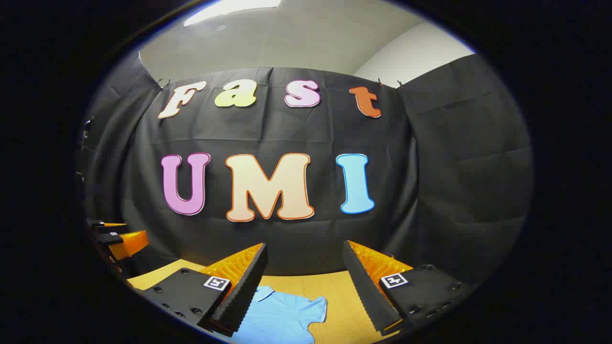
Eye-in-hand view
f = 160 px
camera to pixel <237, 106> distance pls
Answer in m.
Maybe 0.632 meters.
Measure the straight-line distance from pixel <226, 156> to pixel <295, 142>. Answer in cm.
Around 31.0 centimeters.
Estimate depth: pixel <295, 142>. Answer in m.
Depth: 0.668 meters.
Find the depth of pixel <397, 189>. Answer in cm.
Looks like 70.0 centimeters.
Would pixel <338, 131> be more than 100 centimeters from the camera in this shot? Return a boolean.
False
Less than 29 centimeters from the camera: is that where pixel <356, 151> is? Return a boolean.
False
